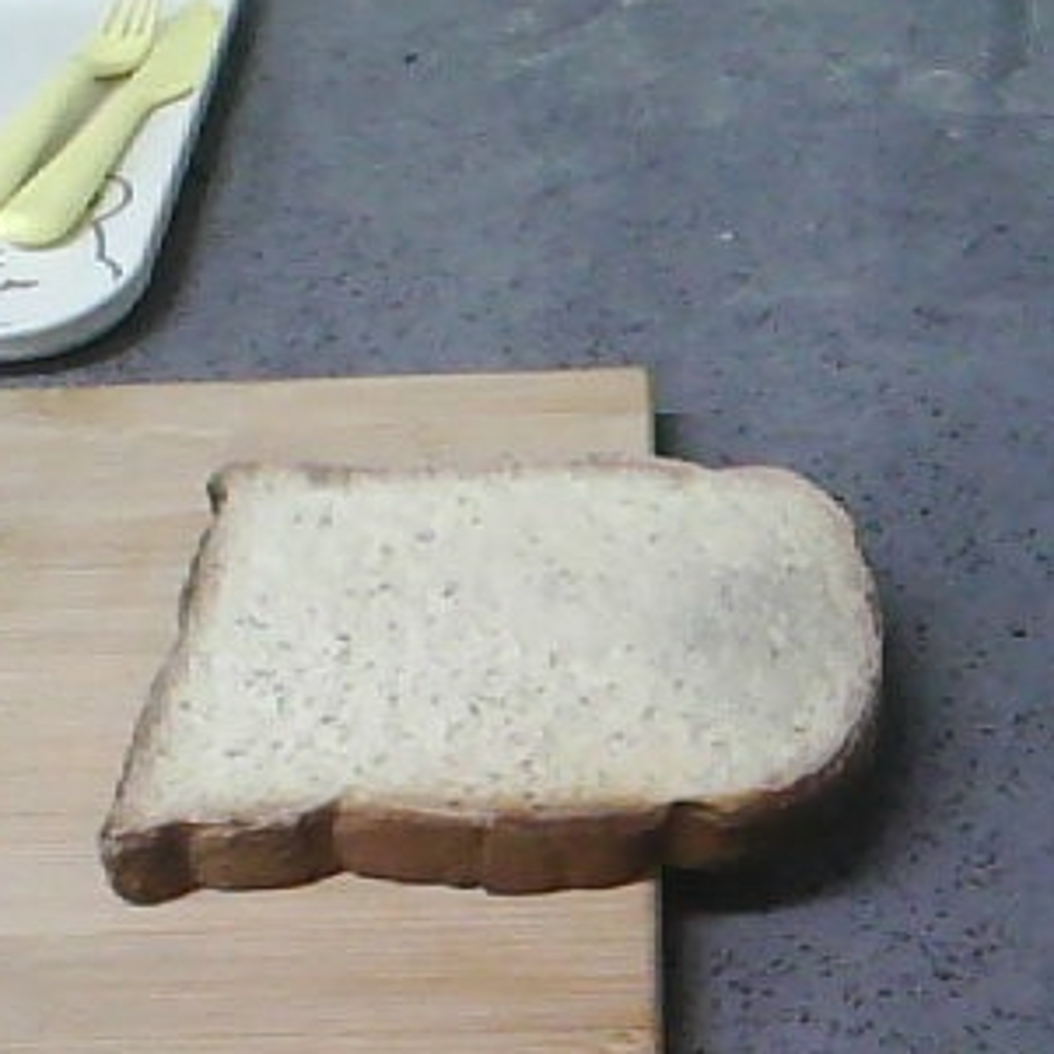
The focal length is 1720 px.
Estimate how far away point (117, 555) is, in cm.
38.3
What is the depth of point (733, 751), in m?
0.304
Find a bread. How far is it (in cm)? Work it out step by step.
Location: (527, 677)
Endpoints: (157, 684), (878, 677)
Size in the image = sqrt((878 - 157)^2 + (684 - 677)^2) = 721 px
Physical size: about 13.5 cm
Distance = focal length * physical size / size in the image = 1720 * 13.5 / 721 = 32.2 cm
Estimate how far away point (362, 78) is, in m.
0.584
